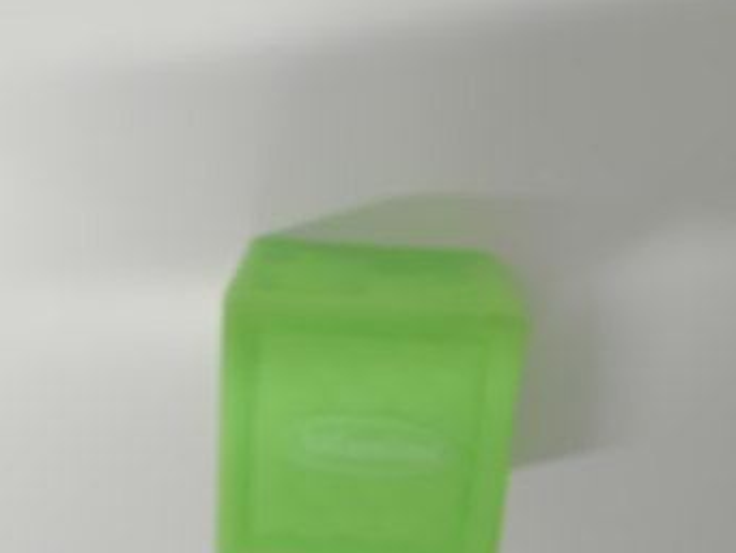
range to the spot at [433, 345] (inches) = 7.5
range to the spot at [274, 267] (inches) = 8.4
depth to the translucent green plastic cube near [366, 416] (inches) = 7.6
